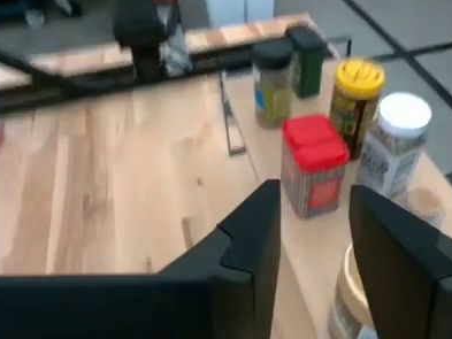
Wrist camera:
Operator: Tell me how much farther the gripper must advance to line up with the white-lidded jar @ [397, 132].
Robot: 20.8 cm
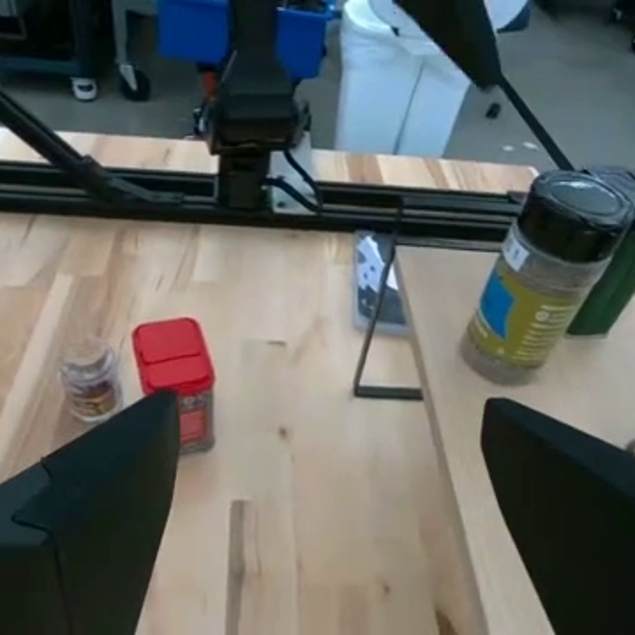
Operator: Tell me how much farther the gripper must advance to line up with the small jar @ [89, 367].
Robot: 27.0 cm
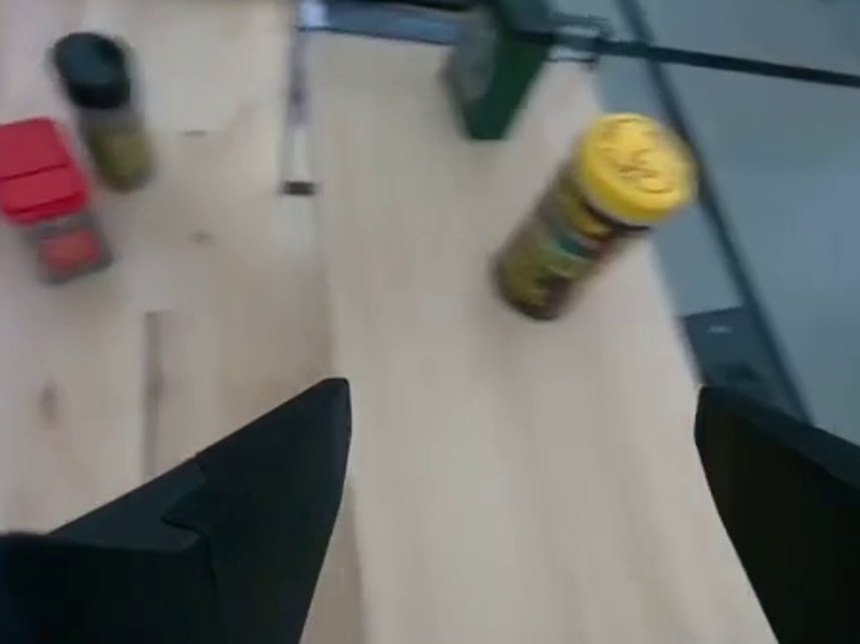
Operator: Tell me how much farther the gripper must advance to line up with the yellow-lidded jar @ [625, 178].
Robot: 14.5 cm
